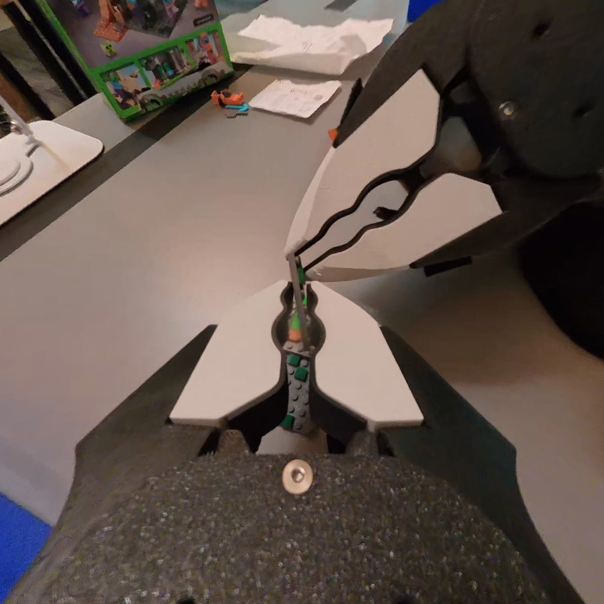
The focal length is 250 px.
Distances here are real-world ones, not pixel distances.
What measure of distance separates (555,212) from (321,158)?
0.252 metres

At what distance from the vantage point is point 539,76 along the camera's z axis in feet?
0.289

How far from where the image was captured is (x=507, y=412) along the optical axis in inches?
6.58

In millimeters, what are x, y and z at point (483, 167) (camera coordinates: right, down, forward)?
(76, -56, 105)

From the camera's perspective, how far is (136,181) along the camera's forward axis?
30.3 centimetres

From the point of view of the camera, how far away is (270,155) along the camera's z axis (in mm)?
309

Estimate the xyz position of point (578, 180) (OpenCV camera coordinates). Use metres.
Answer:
(0.107, -0.047, 0.098)

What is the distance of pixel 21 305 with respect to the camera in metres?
0.233

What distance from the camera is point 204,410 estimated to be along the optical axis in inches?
2.55

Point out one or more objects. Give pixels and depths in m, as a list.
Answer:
- long grey lego plate [297,388]: 0.181 m
- grey bench [160,231]: 0.264 m

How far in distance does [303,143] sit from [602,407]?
0.362 metres

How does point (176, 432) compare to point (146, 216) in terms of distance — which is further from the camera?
point (146, 216)

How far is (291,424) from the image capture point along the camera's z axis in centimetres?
17.1

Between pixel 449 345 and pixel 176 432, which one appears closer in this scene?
pixel 176 432

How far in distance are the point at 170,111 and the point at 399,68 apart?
40.5 centimetres

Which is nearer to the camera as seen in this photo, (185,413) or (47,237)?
(185,413)

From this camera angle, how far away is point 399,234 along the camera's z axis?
0.116 metres

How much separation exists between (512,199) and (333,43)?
41.5 cm
